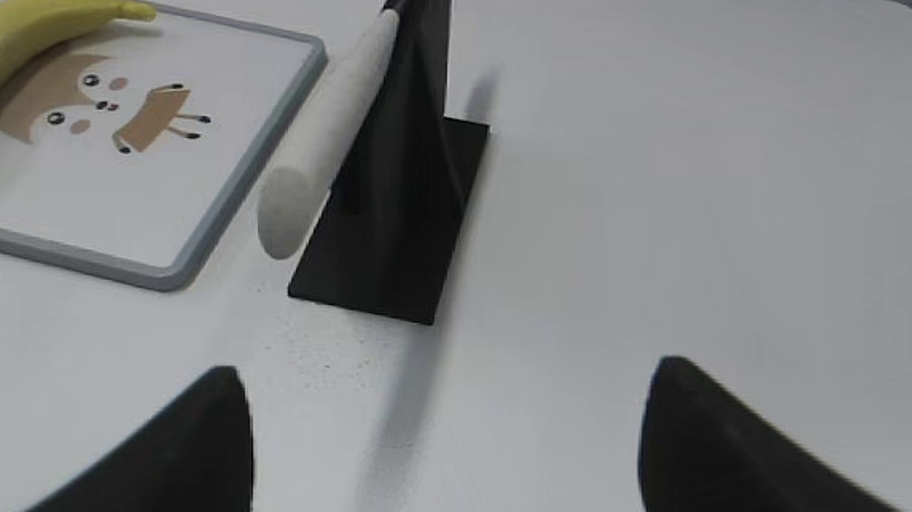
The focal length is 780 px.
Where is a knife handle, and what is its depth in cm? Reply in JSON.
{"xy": [331, 132], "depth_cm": 28.0}
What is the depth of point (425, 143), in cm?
41.3
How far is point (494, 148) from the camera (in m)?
0.494
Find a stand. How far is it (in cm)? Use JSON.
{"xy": [401, 213], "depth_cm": 41.7}
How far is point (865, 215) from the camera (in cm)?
47.6
